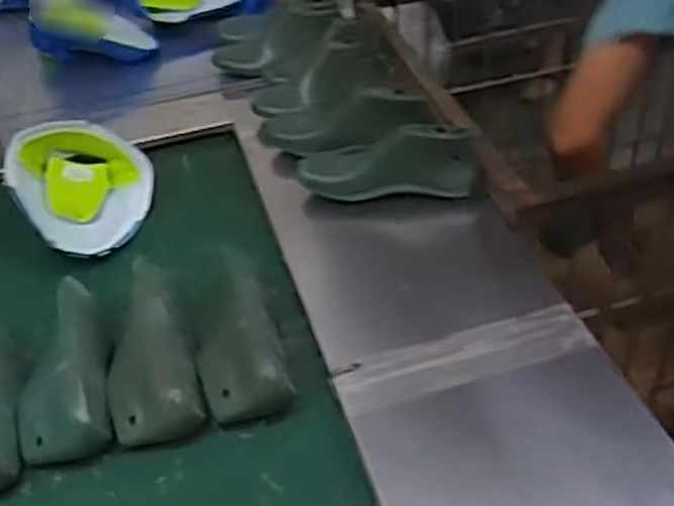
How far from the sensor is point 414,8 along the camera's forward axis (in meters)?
1.45

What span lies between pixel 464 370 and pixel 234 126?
0.53 metres

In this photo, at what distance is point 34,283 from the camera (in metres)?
0.93

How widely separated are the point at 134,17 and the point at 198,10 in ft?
0.34

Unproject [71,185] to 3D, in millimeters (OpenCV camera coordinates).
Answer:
(-327, -82, 968)

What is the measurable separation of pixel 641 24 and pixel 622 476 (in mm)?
530

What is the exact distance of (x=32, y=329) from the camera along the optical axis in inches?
33.96

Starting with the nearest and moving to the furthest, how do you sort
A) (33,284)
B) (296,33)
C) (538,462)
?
1. (538,462)
2. (33,284)
3. (296,33)

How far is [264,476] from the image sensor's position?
2.238 ft

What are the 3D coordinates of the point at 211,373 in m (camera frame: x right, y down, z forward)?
(-0.118, 0.113, 0.738)

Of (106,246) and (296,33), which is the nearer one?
(106,246)

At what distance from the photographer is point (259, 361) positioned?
709 mm

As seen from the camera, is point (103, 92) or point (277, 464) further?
point (103, 92)

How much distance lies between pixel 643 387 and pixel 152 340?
75.5 centimetres

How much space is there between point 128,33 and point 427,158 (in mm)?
622

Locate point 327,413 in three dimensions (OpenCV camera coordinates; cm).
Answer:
(-0.8, 14.6, 71.3)

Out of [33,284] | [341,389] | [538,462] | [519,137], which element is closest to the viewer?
[538,462]

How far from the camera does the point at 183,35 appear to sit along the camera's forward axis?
1246 millimetres

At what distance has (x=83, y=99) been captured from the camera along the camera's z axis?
1.18 metres

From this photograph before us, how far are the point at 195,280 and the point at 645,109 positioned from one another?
1.19 meters

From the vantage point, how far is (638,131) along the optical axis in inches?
64.90

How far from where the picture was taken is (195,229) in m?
0.96
